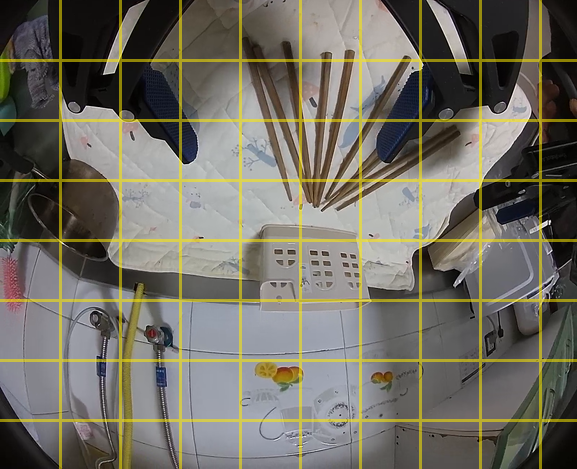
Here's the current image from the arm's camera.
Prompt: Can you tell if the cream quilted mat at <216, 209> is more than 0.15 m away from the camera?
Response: yes

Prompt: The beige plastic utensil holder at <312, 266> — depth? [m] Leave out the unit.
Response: 0.367

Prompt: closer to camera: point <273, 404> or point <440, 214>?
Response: point <273, 404>

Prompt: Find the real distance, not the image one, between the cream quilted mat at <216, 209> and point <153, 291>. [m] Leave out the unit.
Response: 0.235

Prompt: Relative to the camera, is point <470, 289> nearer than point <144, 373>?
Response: no

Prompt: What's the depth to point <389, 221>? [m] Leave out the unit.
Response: 0.412

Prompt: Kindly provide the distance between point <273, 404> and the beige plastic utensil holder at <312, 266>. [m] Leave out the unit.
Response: 0.297

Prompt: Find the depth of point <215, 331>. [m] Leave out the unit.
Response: 0.397

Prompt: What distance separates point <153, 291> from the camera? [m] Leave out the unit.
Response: 0.385

